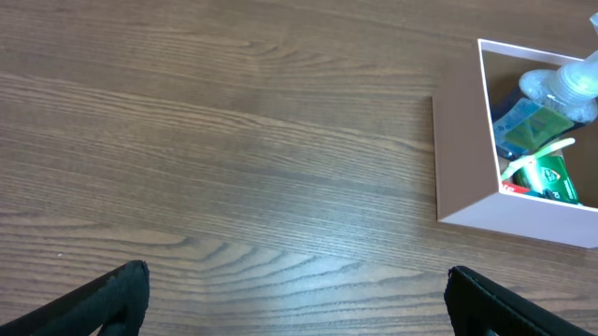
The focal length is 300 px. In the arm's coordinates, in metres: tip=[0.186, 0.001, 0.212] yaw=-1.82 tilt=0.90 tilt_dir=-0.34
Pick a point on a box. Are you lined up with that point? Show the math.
Box: at (478, 205)
Where the gripper would land if it went straight down: (269, 298)
Gap right in the image ≈ 0.194 m
Gap up in the image ≈ 0.084 m
Image right, in the arm's axes = (cos(yaw), sin(yaw)) = (cos(-1.82), sin(-1.82)) = (-0.247, -0.969)
Image up, in the arm's axes = (-sin(yaw), cos(yaw)) = (0.969, -0.247)
Move = gap right * image right + gap up * image up = 0.194 * (-0.247, -0.969) + 0.084 * (0.969, -0.247) = (0.033, -0.209) m
New position = tip + move = (0.186, 0.001) + (0.033, -0.209) = (0.219, -0.208) m
Length of the move = sqrt(0.033^2 + (-0.209)^2) = 0.212 m
Lined up (within 0.02 m)? 0.212 >= 0.02, so no
